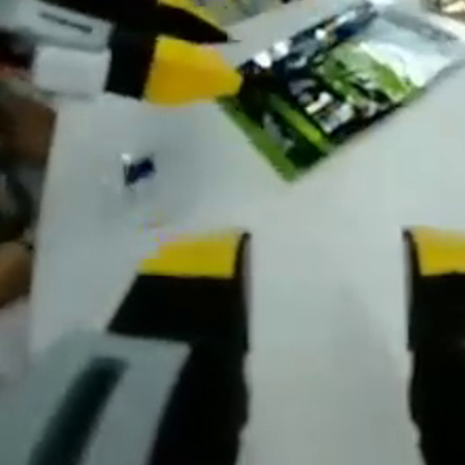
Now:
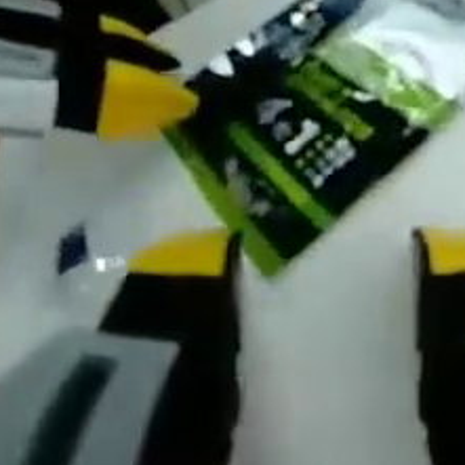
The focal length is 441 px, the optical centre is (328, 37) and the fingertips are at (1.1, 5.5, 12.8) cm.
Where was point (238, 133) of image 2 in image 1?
[276, 101]
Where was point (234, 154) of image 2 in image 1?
[272, 113]
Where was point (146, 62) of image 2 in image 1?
[196, 37]
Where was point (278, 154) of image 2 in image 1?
[303, 114]
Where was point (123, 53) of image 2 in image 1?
[175, 27]
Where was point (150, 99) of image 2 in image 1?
[196, 73]
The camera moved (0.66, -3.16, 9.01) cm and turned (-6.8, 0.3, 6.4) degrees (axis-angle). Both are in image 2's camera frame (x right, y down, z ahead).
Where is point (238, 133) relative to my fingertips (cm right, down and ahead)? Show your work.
Match in image 1: (276, 101)
Lens distortion: small
Corrected for the turn = (276, 101) rotated by (6.8, -0.3, -6.4) degrees = (279, 54)
Parallax in y = 54 − 133 = -79 px
Pixels from centre = 54 − 37 = 17 px
Depth = (focal length × move down − pixels from centre × move ahead) ÷ parallax = (441 × (-3.16) − 17 × 9.01) ÷ (-79) = (-1393.56 − 153.17) ÷ (-79) = -1546.73 ÷ (-79) = 19.6 cm
Right of the camera ≈ -4.1 cm
Down from the camera ≈ 4.4 cm
From the fingertips = (right, down, depth) − fingertips = (-4.1, 4.4, 19.6) − (1.1, 5.5, 12.8) = (-5.2, -1.1, 6.8) cm
Between the fingers? no
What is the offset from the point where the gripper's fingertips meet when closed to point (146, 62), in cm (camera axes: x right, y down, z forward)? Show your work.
Match in image 1: (196, 37)
Lens distortion: too large to triangulate
Depth by eye ≈ 21.3 cm
Right of the camera ≈ -9.4 cm
Down from the camera ≈ 1.3 cm
From the fingertips = (right, down, depth) − fingertips = (-9.4, 1.3, 21.3) − (1.1, 5.5, 12.8) = (-10.5, -4.2, 8.5) cm
Between the fingers? no
